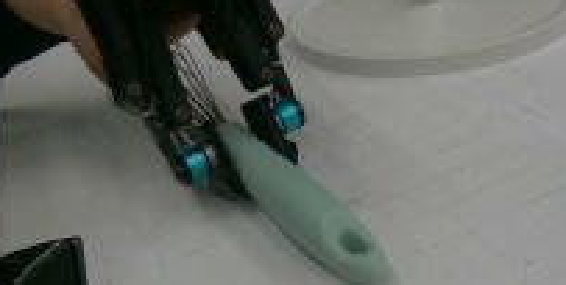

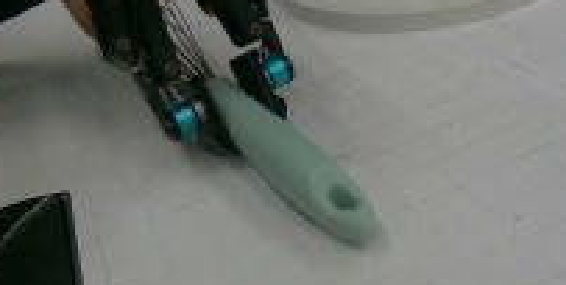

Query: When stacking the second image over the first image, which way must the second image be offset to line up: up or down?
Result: Down
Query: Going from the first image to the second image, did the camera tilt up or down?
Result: Down
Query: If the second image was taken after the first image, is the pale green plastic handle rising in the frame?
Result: Yes
